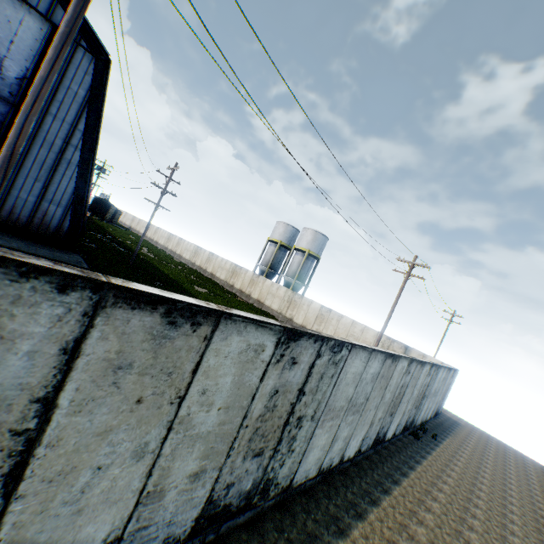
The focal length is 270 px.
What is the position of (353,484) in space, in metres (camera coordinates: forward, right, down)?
(7.62, 2.27, 5.97)

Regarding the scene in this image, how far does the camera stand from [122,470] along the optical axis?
2.84 meters

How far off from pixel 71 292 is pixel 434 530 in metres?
10.3

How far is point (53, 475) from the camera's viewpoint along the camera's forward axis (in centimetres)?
238

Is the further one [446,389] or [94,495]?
[446,389]

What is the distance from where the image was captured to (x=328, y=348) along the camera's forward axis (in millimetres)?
5082

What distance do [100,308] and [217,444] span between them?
264cm

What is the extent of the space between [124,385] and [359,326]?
938 inches

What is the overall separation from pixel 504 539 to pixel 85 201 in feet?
77.2

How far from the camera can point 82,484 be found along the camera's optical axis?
2574mm

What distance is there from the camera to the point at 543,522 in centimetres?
1065

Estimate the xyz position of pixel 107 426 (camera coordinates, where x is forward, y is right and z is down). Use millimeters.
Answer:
(2574, -1557, 1460)

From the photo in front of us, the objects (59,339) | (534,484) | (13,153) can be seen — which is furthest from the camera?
(534,484)

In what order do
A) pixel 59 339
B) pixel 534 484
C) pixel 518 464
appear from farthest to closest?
1. pixel 518 464
2. pixel 534 484
3. pixel 59 339

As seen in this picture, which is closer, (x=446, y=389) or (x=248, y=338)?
(x=248, y=338)

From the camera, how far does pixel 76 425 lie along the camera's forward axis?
238 centimetres

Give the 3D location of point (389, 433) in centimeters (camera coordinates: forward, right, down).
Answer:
(1054, 456, 627)

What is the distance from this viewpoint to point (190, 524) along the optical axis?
388 cm

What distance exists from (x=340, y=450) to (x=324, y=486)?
3.13 ft

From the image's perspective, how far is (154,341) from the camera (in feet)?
8.66

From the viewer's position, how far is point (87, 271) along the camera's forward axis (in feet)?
7.29

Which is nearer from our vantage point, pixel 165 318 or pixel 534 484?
pixel 165 318

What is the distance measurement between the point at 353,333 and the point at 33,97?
24314 millimetres
